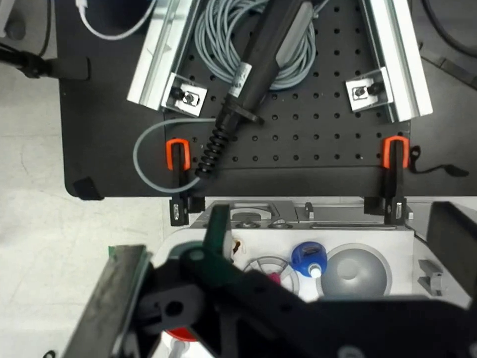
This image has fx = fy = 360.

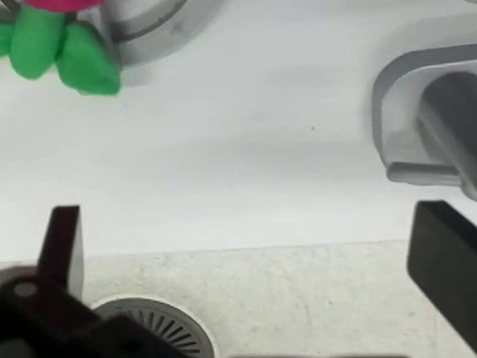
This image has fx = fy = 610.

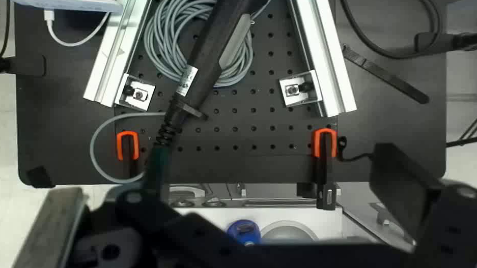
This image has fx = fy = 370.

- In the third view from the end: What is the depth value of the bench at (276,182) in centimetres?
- approx. 47.5 cm
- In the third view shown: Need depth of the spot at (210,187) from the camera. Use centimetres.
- approx. 100.9 cm
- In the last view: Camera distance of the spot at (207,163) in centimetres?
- approx. 53.2 cm
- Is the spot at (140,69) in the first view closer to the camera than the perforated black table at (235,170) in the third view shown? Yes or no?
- yes
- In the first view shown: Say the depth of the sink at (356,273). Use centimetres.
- approx. 78.7 cm
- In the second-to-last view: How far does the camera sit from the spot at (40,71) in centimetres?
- approx. 25.5 cm
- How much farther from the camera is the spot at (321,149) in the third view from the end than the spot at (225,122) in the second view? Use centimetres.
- 16.9 cm
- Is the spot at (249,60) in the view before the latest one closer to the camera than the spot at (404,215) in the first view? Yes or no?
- yes
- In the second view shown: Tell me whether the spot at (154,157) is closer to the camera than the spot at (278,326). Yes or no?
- yes
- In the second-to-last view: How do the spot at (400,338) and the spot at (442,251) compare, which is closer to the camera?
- the spot at (442,251)
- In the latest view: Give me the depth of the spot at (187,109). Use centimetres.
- approx. 47.6 cm
